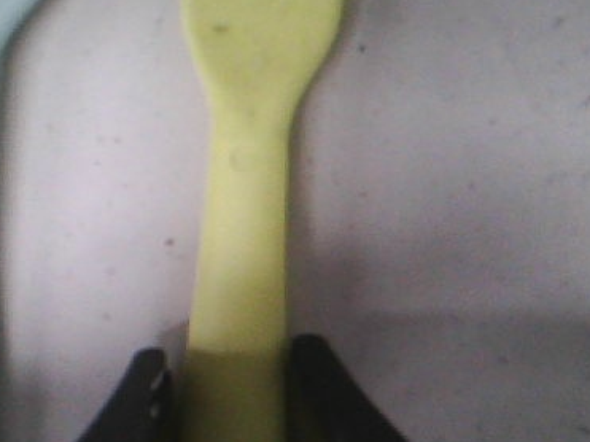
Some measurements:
### Is the point at x=552, y=151 in excess of 0.07 m from the lens? (yes/no)
yes

### Depth of the point at x=506, y=314 from the viewer?
0.129 m

### Tell me the distance from the camera to the point at x=458, y=148.
0.126 m

### Straight-line distance, the point at x=379, y=83 to the point at x=142, y=229?
0.045 m

### Camera-to-point at x=280, y=202 range?
0.119 m

### please estimate depth for the point at x=358, y=280
0.127 m

### How far away from the viewer does the point at x=142, y=229 sit?
0.128 m

### What's the range from the camera to the point at x=379, y=83?
0.124 m

